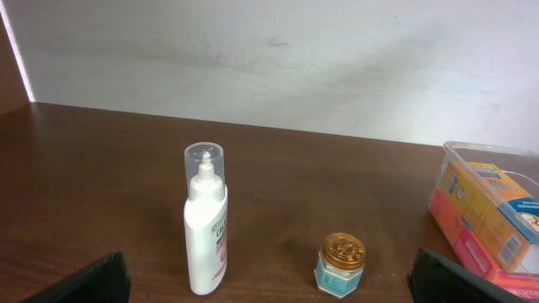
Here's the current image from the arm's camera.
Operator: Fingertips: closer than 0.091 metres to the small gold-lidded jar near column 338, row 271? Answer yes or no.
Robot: No
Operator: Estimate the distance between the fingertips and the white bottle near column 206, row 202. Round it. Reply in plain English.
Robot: About 0.14 metres.
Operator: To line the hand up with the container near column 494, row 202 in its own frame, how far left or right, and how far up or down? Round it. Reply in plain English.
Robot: The gripper should go 0.23 metres right and 0.10 metres down.
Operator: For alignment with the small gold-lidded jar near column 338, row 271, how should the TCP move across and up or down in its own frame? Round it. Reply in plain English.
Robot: Shift 0.06 metres right and 0.13 metres down.
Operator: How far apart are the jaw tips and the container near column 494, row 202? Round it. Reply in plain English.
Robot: Distance is 0.30 metres.
